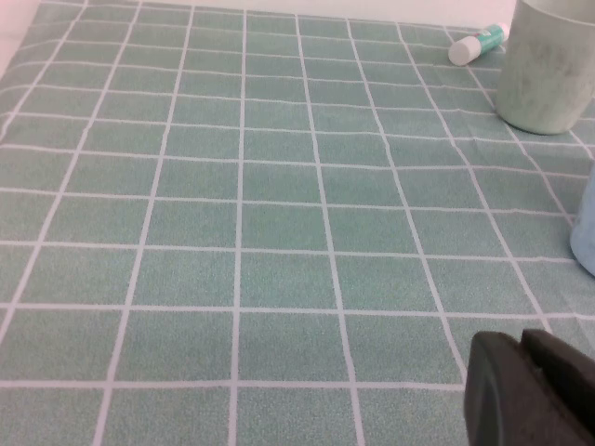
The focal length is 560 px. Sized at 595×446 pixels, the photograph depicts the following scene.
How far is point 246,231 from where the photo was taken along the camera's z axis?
0.30 metres

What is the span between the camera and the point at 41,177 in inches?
12.43

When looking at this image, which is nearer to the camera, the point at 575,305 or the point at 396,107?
the point at 575,305

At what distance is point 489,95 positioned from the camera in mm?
457

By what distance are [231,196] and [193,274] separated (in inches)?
2.60

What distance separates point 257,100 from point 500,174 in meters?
0.18

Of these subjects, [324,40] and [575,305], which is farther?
[324,40]

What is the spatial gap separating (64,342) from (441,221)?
0.669 feet

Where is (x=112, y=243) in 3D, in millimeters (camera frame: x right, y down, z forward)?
(-93, 7, 281)

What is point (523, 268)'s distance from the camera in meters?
0.30

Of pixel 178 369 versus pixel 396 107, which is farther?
pixel 396 107

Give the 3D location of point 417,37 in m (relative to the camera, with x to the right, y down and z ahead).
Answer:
(0.112, -0.183, 0.540)

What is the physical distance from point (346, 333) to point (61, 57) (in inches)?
12.74

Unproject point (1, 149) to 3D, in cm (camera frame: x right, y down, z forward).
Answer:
(-17.4, -4.7, 33.3)

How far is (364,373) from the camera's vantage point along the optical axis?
0.24m

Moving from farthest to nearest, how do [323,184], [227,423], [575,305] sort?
[323,184] > [575,305] > [227,423]

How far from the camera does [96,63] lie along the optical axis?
1.412 feet

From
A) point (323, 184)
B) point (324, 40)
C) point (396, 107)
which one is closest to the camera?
point (323, 184)

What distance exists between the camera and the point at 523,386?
0.09 meters

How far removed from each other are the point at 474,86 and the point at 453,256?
223 millimetres

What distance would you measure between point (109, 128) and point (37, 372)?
18.6cm

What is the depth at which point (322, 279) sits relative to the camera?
0.906 feet

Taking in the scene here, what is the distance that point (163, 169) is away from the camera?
0.33 metres
